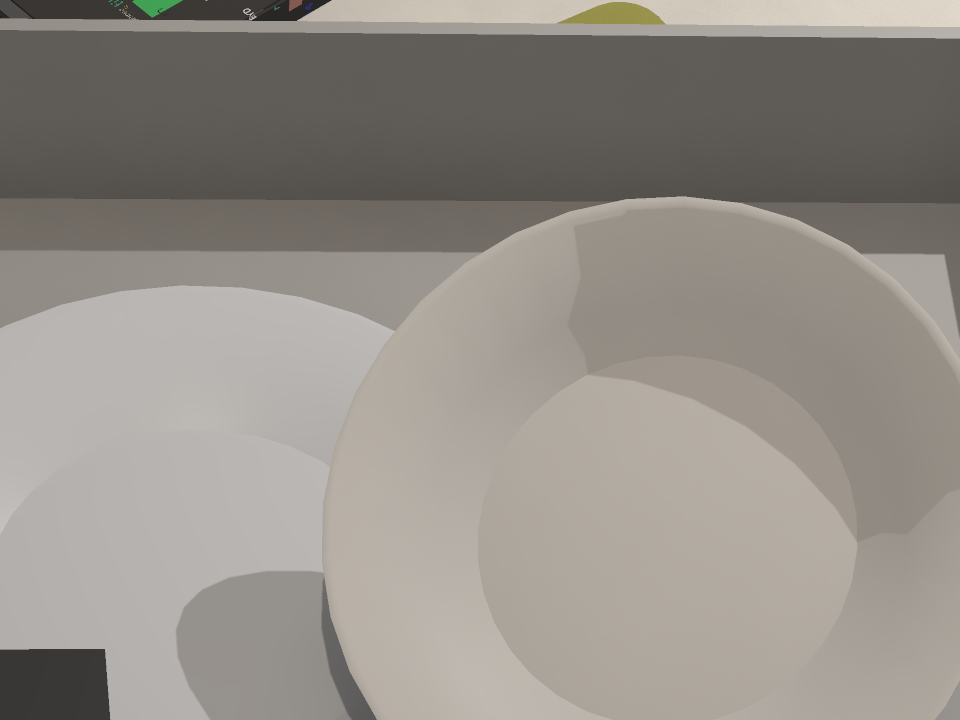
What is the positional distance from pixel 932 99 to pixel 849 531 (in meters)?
0.189

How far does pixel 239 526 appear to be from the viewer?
1.084m

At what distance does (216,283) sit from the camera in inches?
45.42

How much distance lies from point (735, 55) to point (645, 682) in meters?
0.219

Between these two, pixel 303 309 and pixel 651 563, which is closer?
pixel 651 563

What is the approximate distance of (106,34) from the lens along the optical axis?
3.684 ft

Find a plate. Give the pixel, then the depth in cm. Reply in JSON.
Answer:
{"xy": [653, 482], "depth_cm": 104.0}

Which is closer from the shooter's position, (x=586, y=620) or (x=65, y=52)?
(x=586, y=620)

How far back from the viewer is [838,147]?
1.175 metres

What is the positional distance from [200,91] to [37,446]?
0.411ft

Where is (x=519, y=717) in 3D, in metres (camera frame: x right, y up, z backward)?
(0.011, -0.098, -1.022)

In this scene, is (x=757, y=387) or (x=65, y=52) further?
(x=65, y=52)

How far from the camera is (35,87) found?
44.79 inches

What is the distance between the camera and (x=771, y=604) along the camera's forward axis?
102.5 centimetres

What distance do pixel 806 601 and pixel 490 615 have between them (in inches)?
3.45

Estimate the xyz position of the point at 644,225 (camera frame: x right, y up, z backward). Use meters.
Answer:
(0.046, 0.038, -1.044)

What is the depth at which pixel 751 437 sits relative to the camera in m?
1.039

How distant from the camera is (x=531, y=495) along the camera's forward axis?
1.045m
